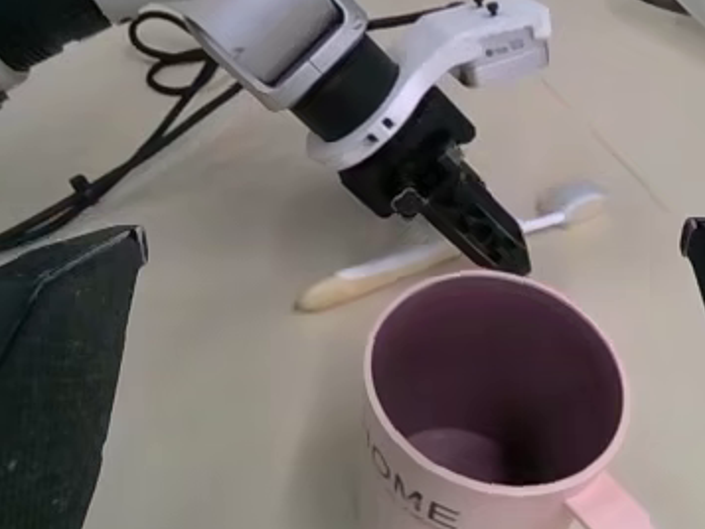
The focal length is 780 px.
which nearer pixel (380, 255) or pixel (125, 0): pixel (125, 0)
depth reading for pixel (652, 32) (centimetres): 57
measured depth of pixel (354, 289) (centimetres): 37
pixel (182, 229) camera range (centimetres): 40
pixel (449, 40) depth (centimetres): 32
pixel (291, 409) z distance from camera (centimetres): 34
